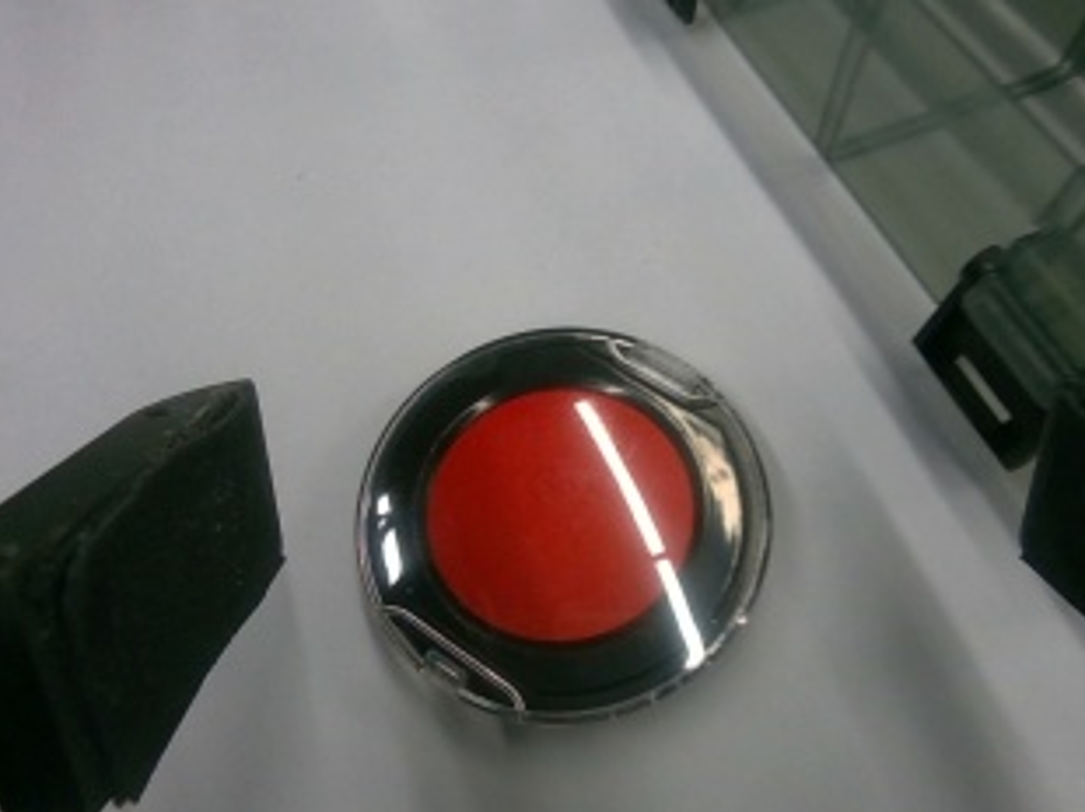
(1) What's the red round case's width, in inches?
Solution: A gripper closing on the red round case needs an opening of about 2.4 inches.
